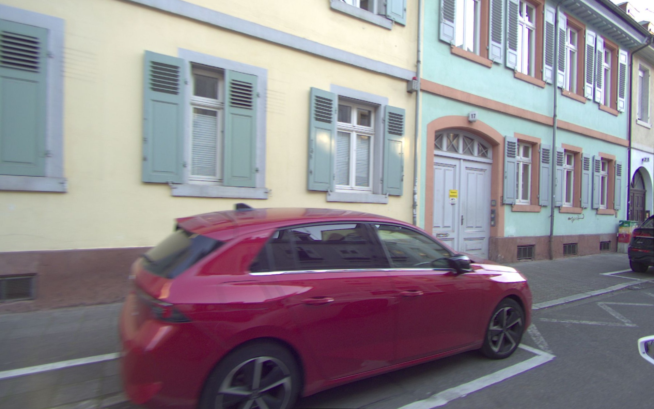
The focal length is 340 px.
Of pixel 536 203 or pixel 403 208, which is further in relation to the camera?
pixel 536 203

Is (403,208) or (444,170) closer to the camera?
(403,208)

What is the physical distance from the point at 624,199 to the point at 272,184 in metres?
15.8

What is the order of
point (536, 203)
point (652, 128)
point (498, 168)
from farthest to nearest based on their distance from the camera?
point (652, 128) > point (536, 203) > point (498, 168)

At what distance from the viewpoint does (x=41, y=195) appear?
4.19 m

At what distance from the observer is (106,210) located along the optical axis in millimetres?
4541

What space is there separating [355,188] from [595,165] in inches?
404

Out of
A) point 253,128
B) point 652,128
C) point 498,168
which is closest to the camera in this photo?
point 253,128

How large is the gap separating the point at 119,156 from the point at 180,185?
0.84m

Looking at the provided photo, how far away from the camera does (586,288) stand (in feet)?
21.8

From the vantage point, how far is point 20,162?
4.08 metres

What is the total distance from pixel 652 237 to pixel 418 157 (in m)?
6.18

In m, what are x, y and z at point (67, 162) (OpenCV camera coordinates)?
(-3.37, -0.55, 4.32)

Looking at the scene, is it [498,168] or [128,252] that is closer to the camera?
[128,252]

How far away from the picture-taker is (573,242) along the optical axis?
11.3 meters

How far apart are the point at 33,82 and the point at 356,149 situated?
5112 millimetres

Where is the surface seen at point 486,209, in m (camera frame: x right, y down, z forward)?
(4.30, 0.07, 9.19)

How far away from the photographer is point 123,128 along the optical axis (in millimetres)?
4631

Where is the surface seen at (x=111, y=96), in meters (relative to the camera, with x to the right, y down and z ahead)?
(-2.97, -1.44, 4.57)

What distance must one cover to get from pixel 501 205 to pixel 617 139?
7690mm

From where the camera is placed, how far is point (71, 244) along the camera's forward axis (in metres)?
4.34

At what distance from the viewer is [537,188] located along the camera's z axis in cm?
1002

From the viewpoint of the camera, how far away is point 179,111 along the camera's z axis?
4990 mm
